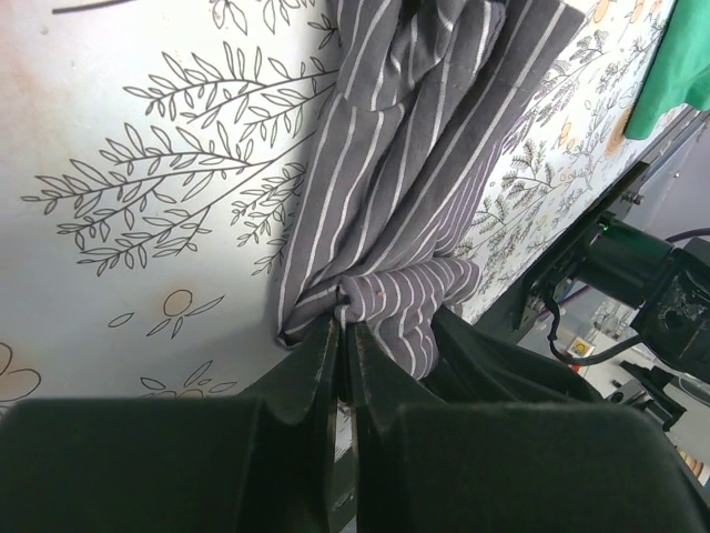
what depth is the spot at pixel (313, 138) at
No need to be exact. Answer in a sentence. Looking through the camera, the spot at pixel (313, 138) is about 12 centimetres away.
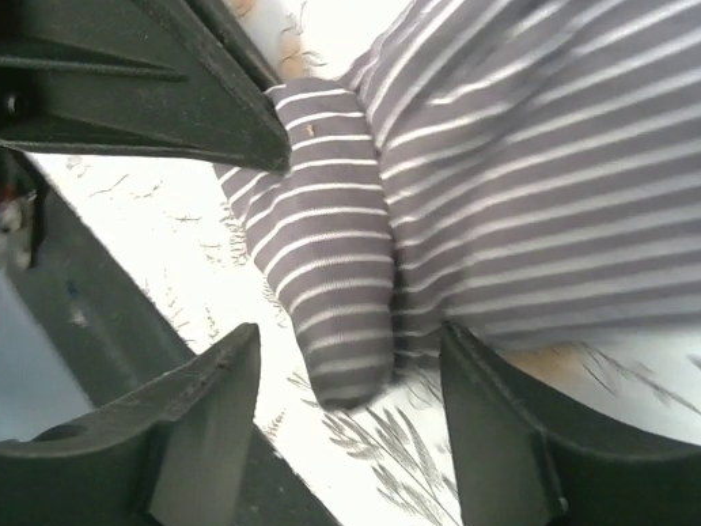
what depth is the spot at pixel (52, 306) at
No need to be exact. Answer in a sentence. Looking through the camera, the spot at pixel (52, 306) is about 37 centimetres away.
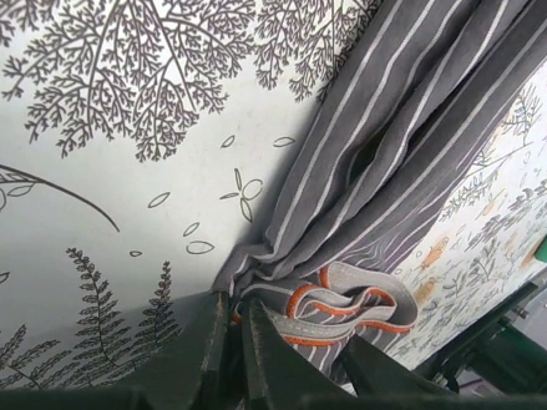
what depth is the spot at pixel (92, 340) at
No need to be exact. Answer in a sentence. Looking through the camera, the spot at pixel (92, 340) is about 12 centimetres away.
